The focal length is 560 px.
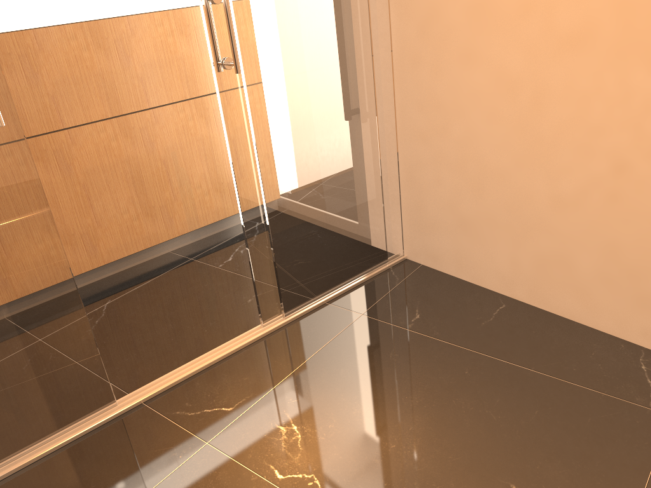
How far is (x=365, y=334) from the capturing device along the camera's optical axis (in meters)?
2.63

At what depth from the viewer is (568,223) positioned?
2.39m

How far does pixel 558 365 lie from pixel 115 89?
2.68 m

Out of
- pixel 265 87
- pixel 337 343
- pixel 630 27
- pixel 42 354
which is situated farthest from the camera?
pixel 337 343

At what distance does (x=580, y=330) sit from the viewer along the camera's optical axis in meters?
2.47

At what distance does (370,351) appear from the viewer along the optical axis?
8.23ft

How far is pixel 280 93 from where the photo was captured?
2.42 meters

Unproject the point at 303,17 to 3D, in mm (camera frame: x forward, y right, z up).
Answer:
(2394, -93, 962)

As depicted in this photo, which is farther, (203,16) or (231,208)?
(231,208)

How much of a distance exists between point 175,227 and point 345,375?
1.78 m

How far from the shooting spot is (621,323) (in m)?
2.37

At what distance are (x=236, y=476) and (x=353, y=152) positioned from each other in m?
1.58

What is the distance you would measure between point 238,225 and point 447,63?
78.2 inches

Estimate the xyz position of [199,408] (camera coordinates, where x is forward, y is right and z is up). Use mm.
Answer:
(2292, -510, -668)

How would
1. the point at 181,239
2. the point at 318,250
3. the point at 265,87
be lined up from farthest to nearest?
the point at 181,239 → the point at 318,250 → the point at 265,87

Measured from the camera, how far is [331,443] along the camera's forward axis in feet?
6.70

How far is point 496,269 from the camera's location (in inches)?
110

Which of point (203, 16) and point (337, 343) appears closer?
point (203, 16)

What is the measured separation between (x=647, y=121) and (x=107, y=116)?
105 inches

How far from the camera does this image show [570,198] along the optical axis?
2342mm

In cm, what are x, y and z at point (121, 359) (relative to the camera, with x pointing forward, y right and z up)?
(266, -96, -55)

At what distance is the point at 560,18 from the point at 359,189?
46.8 inches

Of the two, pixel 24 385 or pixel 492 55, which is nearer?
pixel 24 385
